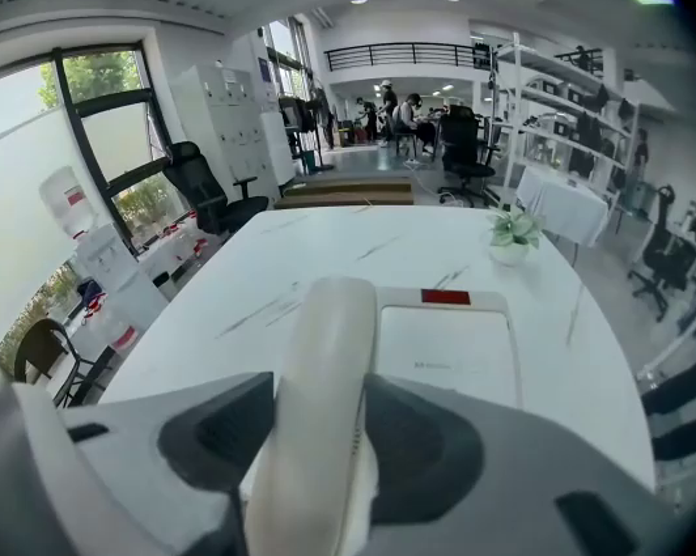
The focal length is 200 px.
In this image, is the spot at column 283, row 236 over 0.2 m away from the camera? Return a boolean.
true
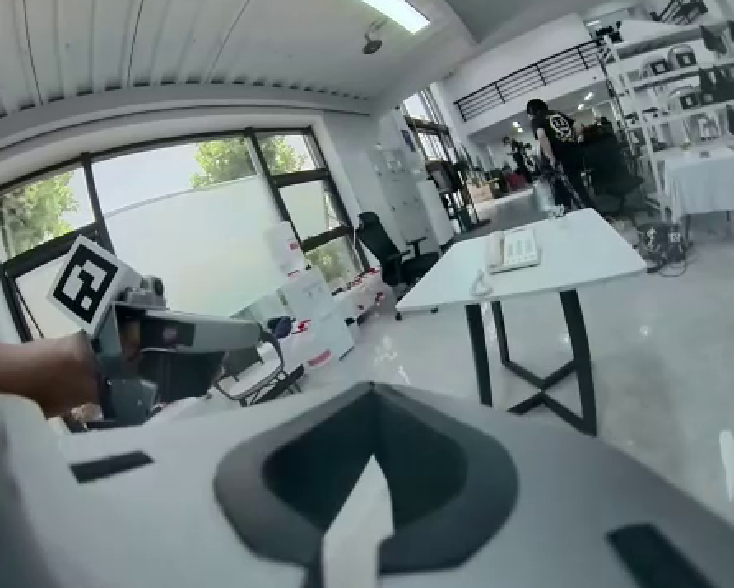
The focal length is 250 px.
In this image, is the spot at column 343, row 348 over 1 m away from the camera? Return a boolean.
true
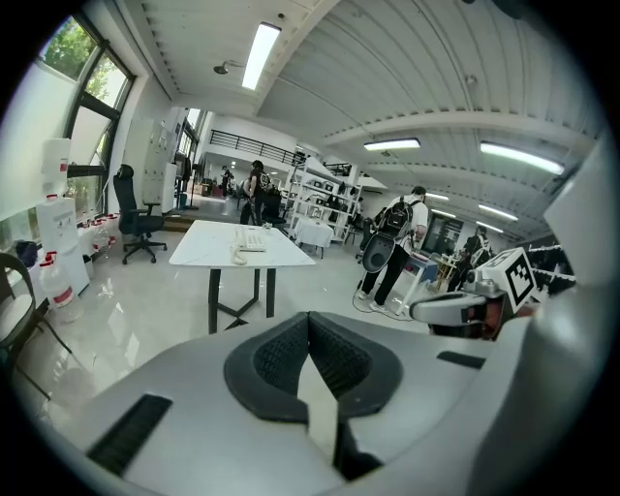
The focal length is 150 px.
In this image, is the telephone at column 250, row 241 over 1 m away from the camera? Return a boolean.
false
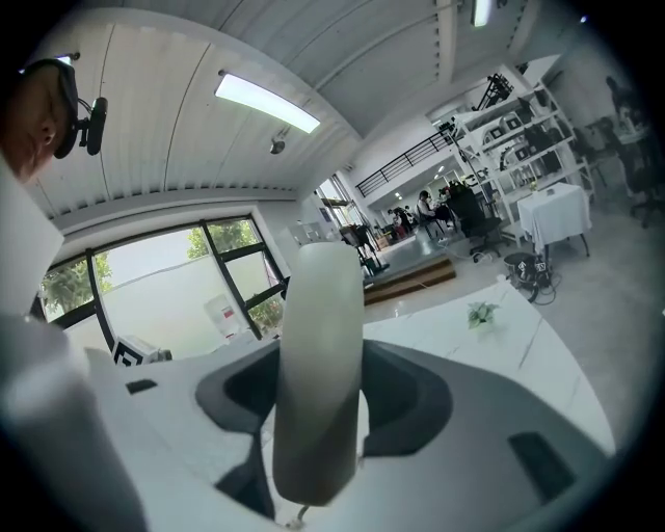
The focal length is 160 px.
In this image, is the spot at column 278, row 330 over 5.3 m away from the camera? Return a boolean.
false
